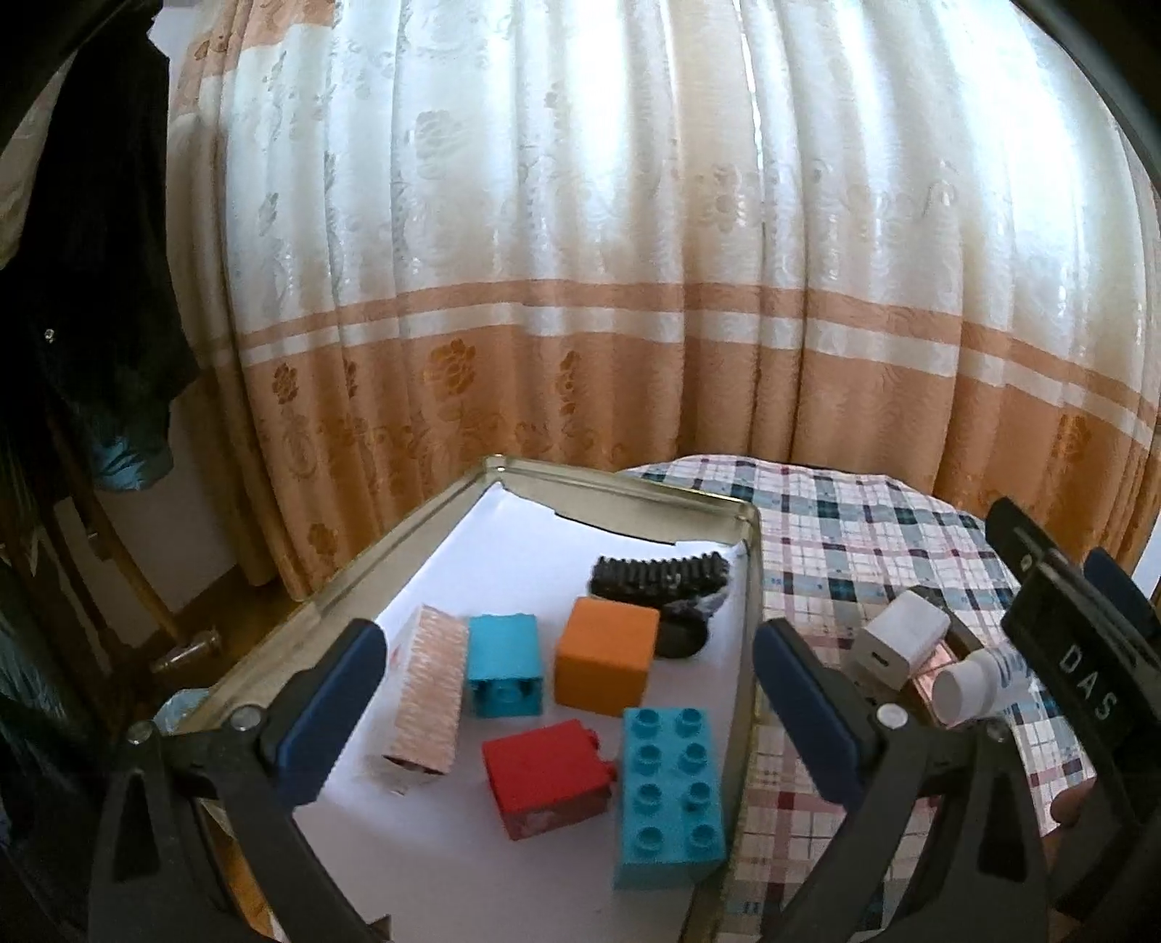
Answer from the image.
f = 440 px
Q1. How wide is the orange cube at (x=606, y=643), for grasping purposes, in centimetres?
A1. 3.9 centimetres

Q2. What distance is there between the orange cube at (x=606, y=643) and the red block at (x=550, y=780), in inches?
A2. 2.6 inches

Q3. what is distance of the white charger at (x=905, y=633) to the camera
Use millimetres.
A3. 174 millimetres

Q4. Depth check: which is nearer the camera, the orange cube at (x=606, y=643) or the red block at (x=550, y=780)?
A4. the red block

